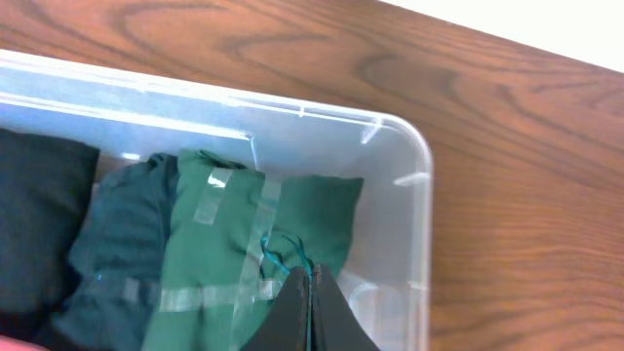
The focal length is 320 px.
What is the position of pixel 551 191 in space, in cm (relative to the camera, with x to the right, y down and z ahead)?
(26.5, 1.9, 34.3)

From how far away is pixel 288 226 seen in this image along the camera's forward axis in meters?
0.210

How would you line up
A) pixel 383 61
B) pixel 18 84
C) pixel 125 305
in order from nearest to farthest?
1. pixel 18 84
2. pixel 125 305
3. pixel 383 61

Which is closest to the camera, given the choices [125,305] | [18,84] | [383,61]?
[18,84]

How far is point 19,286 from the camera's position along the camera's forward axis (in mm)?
202

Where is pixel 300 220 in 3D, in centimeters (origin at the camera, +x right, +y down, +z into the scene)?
(-0.6, 3.1, 21.1)

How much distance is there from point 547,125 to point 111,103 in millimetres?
427

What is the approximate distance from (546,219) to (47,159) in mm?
456

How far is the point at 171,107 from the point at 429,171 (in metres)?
0.143

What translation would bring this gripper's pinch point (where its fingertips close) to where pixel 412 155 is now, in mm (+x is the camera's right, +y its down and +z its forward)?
(56, -45, 76)

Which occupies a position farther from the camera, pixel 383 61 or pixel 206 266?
pixel 383 61

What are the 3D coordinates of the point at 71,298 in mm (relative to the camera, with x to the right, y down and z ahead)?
(-163, 86, 215)

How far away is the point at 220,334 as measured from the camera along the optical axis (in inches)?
8.00

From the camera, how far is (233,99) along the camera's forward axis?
161mm

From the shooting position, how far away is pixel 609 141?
1.222 feet

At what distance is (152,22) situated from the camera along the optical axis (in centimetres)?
30.7

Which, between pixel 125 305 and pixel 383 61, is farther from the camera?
pixel 383 61

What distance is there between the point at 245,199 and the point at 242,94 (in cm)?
7.8

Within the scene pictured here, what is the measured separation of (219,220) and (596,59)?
0.474m

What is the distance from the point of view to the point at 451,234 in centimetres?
31.1

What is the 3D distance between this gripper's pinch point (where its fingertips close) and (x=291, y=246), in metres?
0.114

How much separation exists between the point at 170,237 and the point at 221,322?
64 millimetres

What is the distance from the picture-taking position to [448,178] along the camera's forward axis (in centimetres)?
32.4

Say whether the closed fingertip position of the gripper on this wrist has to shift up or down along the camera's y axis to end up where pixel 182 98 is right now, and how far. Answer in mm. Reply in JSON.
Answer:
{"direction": "up", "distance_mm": 73}

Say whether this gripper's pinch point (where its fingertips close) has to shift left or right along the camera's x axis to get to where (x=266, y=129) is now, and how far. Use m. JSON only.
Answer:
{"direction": "left", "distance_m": 0.025}

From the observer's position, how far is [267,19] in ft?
1.076

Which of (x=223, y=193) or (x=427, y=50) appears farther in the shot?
(x=427, y=50)
